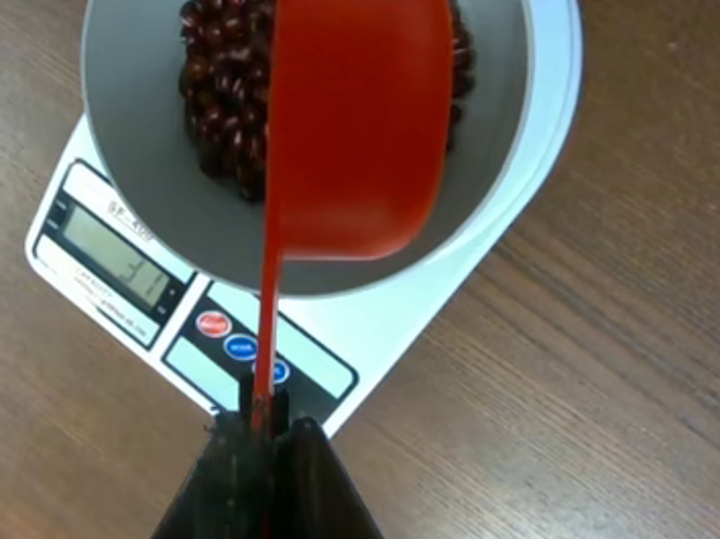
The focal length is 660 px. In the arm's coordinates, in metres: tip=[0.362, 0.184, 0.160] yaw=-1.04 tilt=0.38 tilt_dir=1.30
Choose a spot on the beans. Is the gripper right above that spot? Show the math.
Beans: pixel (216, 49)
Going straight down, the gripper lands at: (364, 294)
Gap right in the image ~ -0.054 m
Gap up in the image ~ 0.066 m
Image right, in the arm's axes = (cos(yaw), sin(yaw)) = (cos(-1.04), sin(-1.04)) = (0.506, -0.862)
Image up, in the arm's axes = (-sin(yaw), cos(yaw)) = (0.862, 0.506)
Move = gap right * image right + gap up * image up = -0.054 * (0.506, -0.862) + 0.066 * (0.862, 0.506) = (0.030, 0.080) m
Goal = tip + move = (0.362, 0.184) + (0.030, 0.080) = (0.392, 0.264) m
Distance to move = sqrt(0.030**2 + 0.080**2) = 0.085 m
Lined up (within 0.02 m)? 0.085 >= 0.02, so no
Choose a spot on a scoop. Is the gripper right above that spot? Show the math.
Scoop: pixel (363, 96)
Going straight down, the gripper lands at: (364, 294)
Gap right in the image ~ 0.009 m
Gap up in the image ~ 0.051 m
Image right, in the arm's axes = (cos(yaw), sin(yaw)) = (cos(-1.04), sin(-1.04)) = (0.506, -0.862)
Image up, in the arm's axes = (-sin(yaw), cos(yaw)) = (0.862, 0.506)
Move = gap right * image right + gap up * image up = 0.009 * (0.506, -0.862) + 0.051 * (0.862, 0.506) = (0.049, 0.018) m
Goal = tip + move = (0.362, 0.184) + (0.049, 0.018) = (0.411, 0.202) m
Distance to move = sqrt(0.049**2 + 0.018**2) = 0.052 m
Lined up (within 0.02 m)? 0.052 >= 0.02, so no
